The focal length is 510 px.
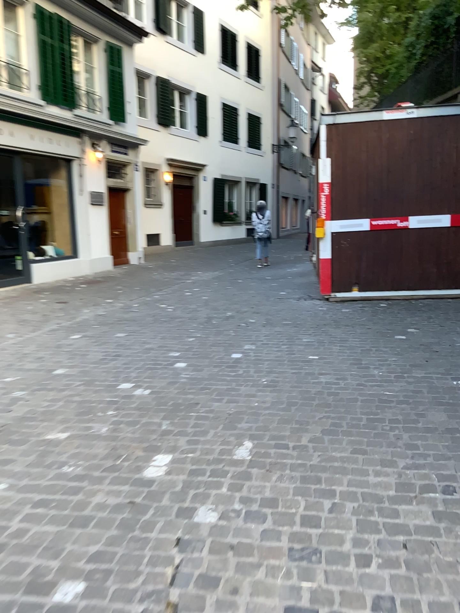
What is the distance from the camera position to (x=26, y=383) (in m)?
3.91

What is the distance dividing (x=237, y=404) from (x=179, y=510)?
125 centimetres

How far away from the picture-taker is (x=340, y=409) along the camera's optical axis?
3.11 meters

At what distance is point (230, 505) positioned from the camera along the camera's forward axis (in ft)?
6.86

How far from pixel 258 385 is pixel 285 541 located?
1.82 m

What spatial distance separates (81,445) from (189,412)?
0.71 metres

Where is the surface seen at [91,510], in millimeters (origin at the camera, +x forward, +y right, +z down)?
(2092, -564, 861)

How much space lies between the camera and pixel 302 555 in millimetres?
1771

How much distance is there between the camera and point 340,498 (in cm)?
212

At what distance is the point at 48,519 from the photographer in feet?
6.68

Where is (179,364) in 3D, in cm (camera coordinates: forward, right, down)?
(430, -41, 54)

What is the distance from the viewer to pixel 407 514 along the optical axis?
6.51 ft

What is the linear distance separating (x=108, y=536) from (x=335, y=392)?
6.27 feet

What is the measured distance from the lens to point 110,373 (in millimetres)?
4086

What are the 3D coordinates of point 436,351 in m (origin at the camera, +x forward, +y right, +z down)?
(4.23, 1.71, 0.43)

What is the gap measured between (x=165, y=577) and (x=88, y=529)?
428 millimetres

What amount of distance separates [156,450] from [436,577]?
144 cm

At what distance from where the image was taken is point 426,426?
2.80m
